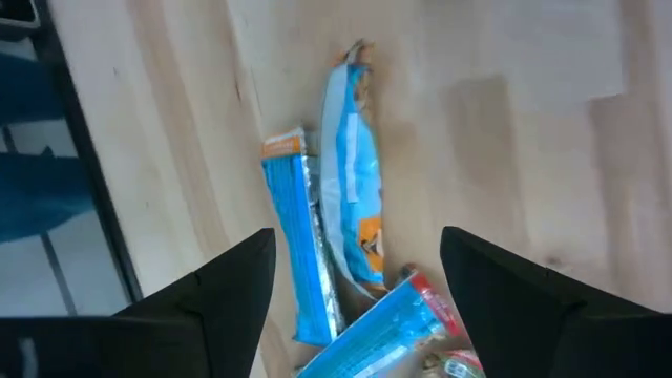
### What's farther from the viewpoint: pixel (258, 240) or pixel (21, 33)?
Pixel (21, 33), it's more distant.

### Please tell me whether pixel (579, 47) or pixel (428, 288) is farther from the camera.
That would be pixel (428, 288).

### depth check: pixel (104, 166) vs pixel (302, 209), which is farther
Pixel (104, 166), I'd say.

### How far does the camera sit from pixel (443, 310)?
Maybe 0.175 m.

